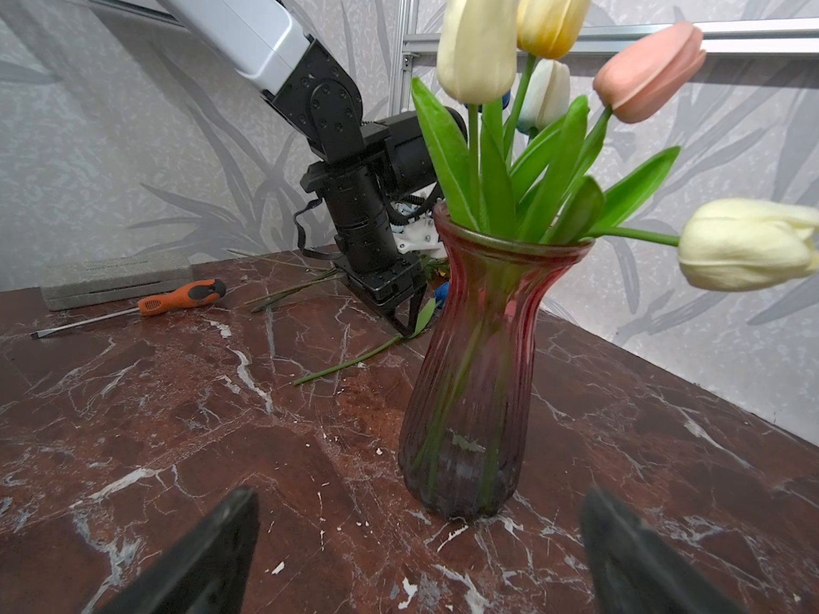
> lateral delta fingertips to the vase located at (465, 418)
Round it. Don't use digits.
Four centimetres to the right.
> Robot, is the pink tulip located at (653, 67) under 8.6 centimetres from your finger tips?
No.
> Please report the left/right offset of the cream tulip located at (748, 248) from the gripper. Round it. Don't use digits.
Thirteen centimetres to the right.
